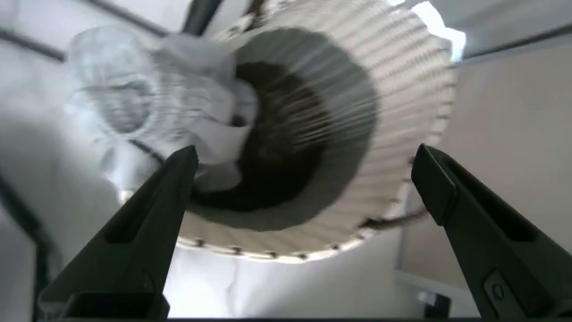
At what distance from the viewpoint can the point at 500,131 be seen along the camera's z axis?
895mm

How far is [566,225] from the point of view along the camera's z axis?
72.1 cm

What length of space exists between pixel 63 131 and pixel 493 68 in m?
1.254

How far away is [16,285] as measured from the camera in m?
0.402

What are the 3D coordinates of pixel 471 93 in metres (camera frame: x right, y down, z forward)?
(0.660, -0.231, 0.998)

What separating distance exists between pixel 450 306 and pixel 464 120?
67.3cm

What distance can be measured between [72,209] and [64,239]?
6.2 cm

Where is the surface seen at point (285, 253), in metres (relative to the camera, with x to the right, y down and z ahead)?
(0.002, 0.108, 0.330)

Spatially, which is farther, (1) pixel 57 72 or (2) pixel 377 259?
(2) pixel 377 259

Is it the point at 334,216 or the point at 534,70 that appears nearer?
the point at 334,216

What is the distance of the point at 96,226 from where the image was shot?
2.029 feet

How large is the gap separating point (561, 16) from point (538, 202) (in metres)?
0.657

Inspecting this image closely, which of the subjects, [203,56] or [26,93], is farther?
[26,93]

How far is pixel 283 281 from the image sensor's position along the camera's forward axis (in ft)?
2.709

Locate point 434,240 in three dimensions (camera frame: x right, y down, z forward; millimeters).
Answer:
(509, 271, 958)

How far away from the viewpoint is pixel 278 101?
76.6 cm

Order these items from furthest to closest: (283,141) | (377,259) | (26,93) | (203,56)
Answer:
(377,259) → (283,141) → (26,93) → (203,56)

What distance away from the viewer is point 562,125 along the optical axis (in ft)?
2.563

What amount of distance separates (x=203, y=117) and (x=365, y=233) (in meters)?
0.247

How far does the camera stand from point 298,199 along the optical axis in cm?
61.4

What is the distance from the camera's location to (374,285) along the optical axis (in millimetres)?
985

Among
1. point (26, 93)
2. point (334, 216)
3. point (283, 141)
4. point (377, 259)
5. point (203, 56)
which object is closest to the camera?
point (203, 56)

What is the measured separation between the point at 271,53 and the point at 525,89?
82.4cm
